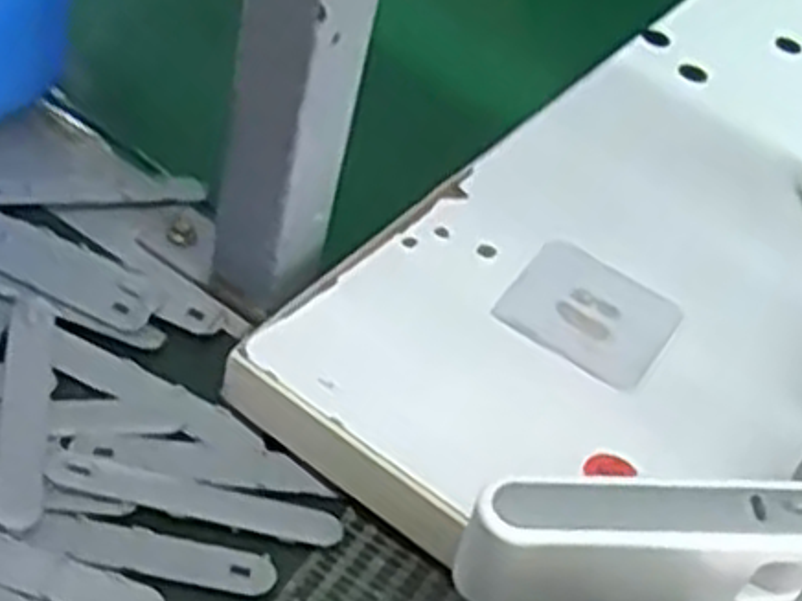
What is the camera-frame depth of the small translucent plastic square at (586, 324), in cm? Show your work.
Opposite edges: (520, 272), (659, 354)
Actual span across the view ≈ 5.8 cm
Span in the image = √((659 − 520)² + (354 − 272)²) = 161 px
Focal length ≈ 1190 px
Depth = focal length × actual span ÷ span in the image = 1190 × 5.8 ÷ 161 = 42.9 cm
